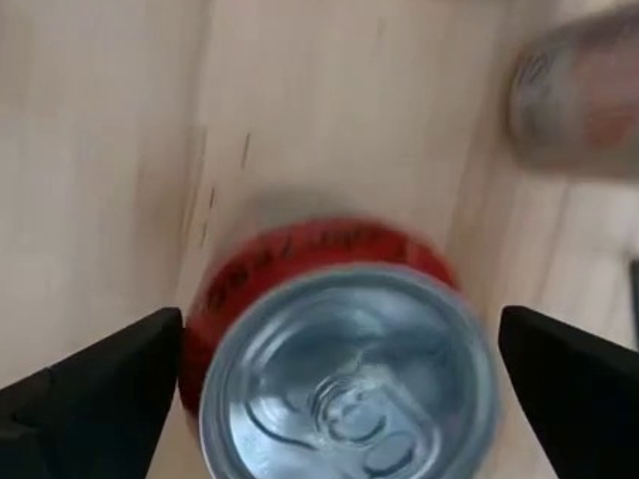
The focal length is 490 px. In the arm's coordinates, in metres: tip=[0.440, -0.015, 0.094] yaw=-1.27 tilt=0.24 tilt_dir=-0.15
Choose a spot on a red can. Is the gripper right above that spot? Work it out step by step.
Red can: pixel (335, 373)
Where the gripper would land: (347, 323)
Error right in the image ≈ -0.008 m
Error up in the image ≈ -0.001 m
Image right, in the arm's axes = (cos(yaw), sin(yaw)) = (cos(-1.27), sin(-1.27)) = (0.296, -0.955)
Image up, in the arm's axes = (-sin(yaw), cos(yaw)) = (0.955, 0.296)
Move = error right × image right + error up × image up = -0.008 × (0.296, -0.955) + (-0.001) × (0.955, 0.296) = (-0.003, 0.007) m
Goal = tip + move = (0.440, -0.015) + (-0.003, 0.007) = (0.437, -0.008) m
Distance to move = √((-0.003)² + 0.007²) = 0.008 m
Lined up (within 0.02 m)? 0.008 < 0.02, so yes
